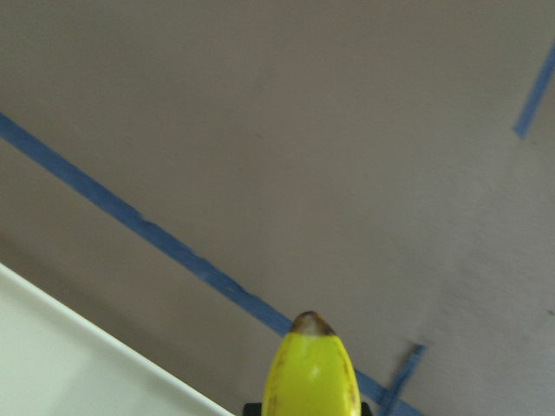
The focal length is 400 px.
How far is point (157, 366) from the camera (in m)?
0.20
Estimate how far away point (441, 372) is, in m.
0.24
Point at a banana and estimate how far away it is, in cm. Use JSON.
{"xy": [310, 381], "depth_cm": 12.9}
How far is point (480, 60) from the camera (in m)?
0.29
